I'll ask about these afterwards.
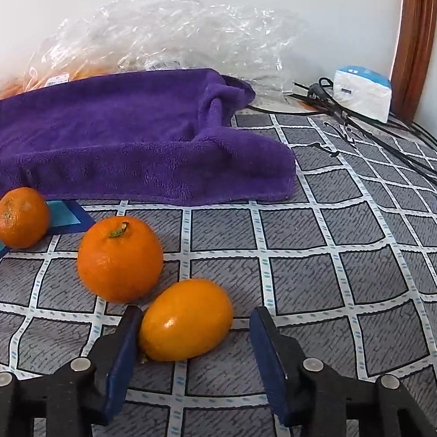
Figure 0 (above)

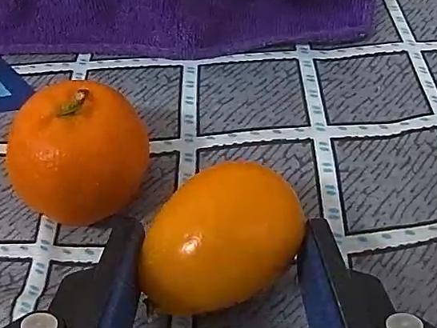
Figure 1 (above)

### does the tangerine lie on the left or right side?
left

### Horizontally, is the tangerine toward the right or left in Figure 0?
left

